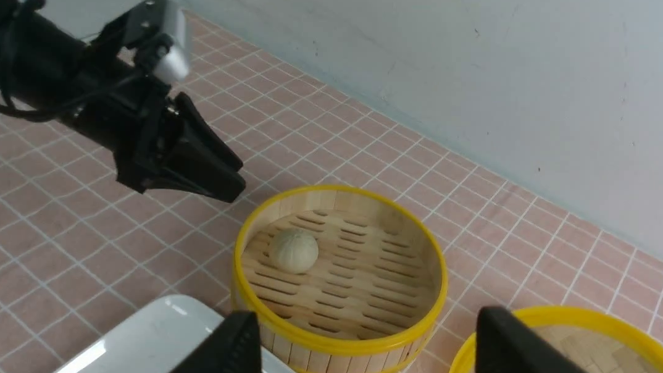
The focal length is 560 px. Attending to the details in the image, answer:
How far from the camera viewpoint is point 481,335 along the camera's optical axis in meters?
0.110

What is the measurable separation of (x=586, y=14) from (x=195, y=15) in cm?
73.4

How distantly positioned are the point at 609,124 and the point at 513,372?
678 mm

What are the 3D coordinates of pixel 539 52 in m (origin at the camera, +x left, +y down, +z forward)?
(-0.258, -0.167, 0.698)

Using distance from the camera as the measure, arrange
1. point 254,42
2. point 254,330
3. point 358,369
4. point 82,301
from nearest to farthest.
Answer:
point 254,330 < point 358,369 < point 82,301 < point 254,42

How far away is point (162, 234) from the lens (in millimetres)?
663

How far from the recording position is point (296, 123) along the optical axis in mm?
867

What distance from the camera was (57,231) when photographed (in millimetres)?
650

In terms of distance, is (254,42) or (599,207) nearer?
(599,207)

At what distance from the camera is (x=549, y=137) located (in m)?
0.744

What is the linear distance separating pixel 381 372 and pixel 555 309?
190 mm

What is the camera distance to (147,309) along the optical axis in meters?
0.551

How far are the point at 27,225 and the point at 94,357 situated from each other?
0.717 ft

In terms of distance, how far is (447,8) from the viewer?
74.8 cm

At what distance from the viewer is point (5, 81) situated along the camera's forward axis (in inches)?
13.69

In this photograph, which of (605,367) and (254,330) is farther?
(605,367)

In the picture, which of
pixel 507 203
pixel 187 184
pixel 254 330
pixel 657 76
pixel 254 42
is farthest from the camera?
pixel 254 42

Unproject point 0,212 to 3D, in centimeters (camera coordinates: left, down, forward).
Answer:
(38.3, 3.1, 66.1)

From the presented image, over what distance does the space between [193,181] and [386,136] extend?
1.592ft

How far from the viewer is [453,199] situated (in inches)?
30.28

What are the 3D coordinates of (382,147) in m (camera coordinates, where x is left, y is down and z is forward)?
(-0.077, -0.058, 0.842)

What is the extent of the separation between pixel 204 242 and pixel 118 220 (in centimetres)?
10.7

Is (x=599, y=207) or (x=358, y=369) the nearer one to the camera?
(x=358, y=369)
